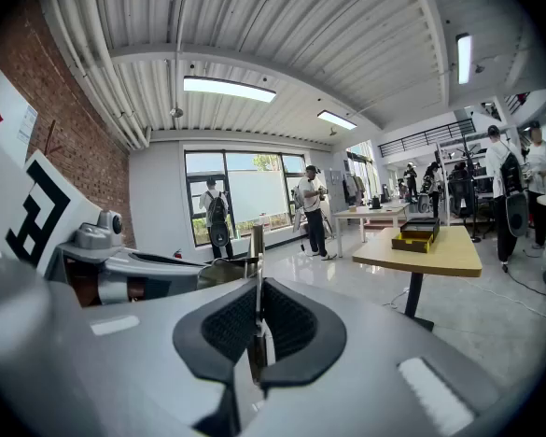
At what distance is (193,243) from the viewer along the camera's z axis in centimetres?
673.9

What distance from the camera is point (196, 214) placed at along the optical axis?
7210 millimetres

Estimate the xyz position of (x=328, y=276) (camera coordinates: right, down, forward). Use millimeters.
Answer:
(1921, 2039, 4632)

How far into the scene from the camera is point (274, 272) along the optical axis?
5.761 metres

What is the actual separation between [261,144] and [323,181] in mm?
5208

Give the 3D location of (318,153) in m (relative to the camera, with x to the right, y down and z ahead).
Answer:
(3.926, -5.446, 11.033)

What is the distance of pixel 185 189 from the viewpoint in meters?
6.446

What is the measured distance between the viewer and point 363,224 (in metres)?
6.850

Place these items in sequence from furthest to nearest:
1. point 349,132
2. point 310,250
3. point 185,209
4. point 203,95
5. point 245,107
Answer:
point 349,132
point 310,250
point 185,209
point 245,107
point 203,95

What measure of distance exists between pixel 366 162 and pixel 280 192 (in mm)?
12321

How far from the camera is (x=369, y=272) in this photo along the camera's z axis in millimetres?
4186

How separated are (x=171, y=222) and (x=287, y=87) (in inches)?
321.50

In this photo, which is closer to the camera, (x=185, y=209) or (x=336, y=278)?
(x=336, y=278)

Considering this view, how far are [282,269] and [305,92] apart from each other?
25.377 ft

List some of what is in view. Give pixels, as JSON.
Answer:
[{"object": "container", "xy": [419, 236]}]

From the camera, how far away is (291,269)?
18.838 ft

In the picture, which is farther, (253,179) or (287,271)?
(253,179)

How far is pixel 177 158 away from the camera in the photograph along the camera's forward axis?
6.125m
